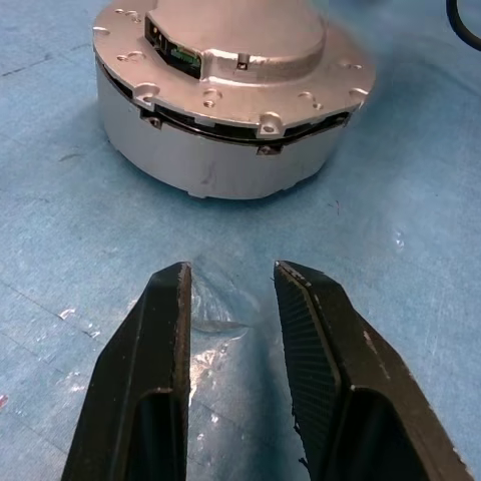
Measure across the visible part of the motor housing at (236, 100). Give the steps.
True size ≈ 8.6 cm
Endpoints: (98, 100), (367, 100)
Apparent size = 367 - 98 = 269 px
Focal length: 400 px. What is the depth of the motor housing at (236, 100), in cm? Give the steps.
Depth = focal length * true size / apparent size = 400 * 8.6 / 269 = 12.8 cm
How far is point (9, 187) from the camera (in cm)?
13.3
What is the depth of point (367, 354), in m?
0.07
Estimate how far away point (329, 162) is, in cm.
16.7
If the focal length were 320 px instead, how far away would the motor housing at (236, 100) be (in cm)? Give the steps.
Depth = focal length * true size / apparent size = 320 * 8.6 / 269 = 10.2 cm
